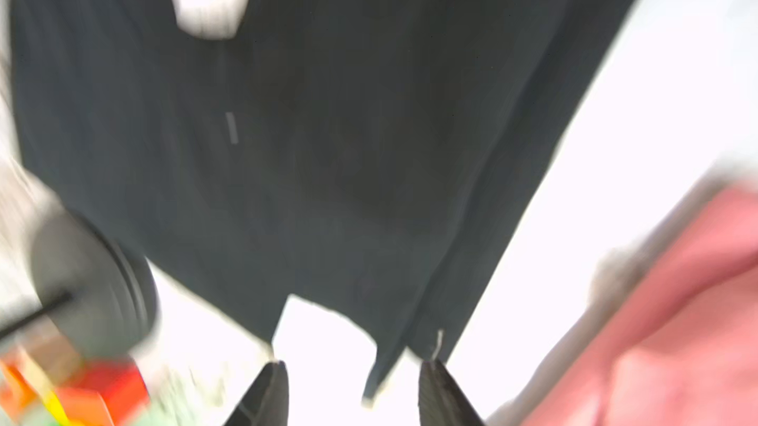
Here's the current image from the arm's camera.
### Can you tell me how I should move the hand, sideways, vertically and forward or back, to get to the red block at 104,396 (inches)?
Move 7 inches left, 6 inches down and 4 inches forward.

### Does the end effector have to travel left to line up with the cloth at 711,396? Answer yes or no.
no

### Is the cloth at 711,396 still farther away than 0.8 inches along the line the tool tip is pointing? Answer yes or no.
no

